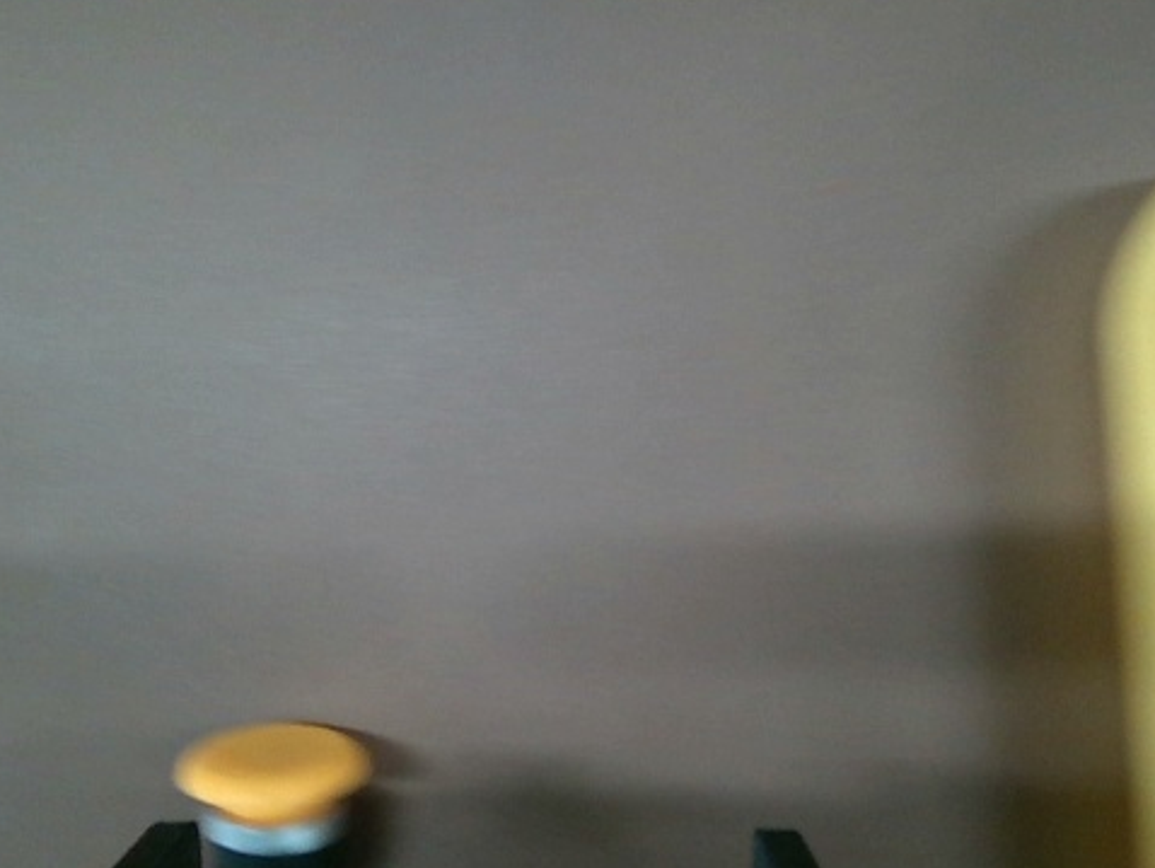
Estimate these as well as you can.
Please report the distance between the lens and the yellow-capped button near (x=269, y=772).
20.4 centimetres.
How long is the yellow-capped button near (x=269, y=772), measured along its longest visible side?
It measures roughly 4.2 centimetres.
